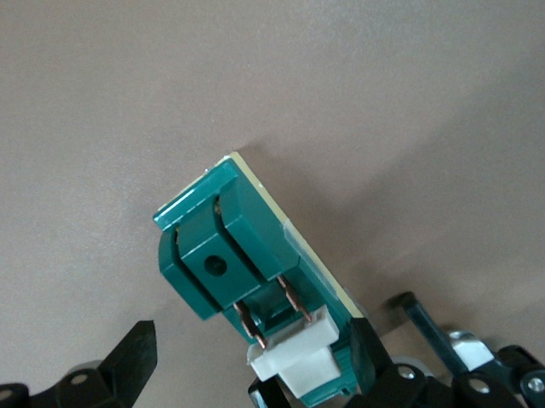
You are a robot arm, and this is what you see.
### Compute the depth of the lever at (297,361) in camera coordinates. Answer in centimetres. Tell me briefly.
Close to 13.2 cm.

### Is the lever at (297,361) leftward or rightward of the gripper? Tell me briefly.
The lever at (297,361)? right.

